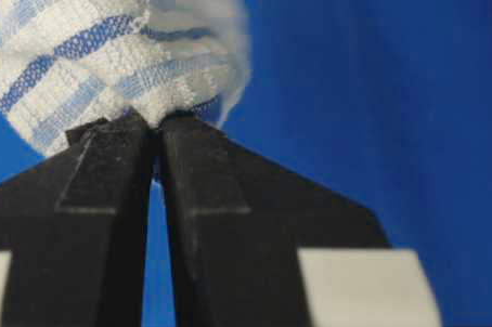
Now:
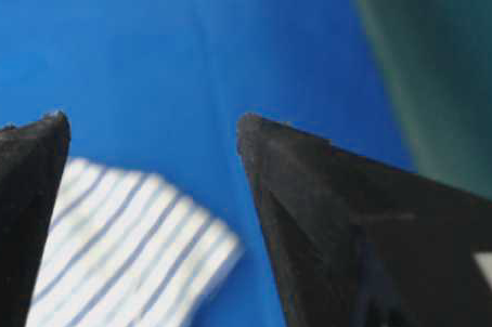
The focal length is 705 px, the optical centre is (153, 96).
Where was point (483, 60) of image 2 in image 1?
out of view
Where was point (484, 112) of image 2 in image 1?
out of view
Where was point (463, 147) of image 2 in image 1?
out of view
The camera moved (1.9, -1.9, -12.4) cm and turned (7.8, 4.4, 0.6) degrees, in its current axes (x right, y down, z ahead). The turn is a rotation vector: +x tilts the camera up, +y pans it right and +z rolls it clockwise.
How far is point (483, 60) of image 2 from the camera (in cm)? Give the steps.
Match in image 1: out of view, so can't triangulate
Depth ≈ 51.0 cm
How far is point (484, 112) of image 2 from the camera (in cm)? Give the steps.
Match in image 1: out of view, so can't triangulate
Depth ≈ 50.8 cm
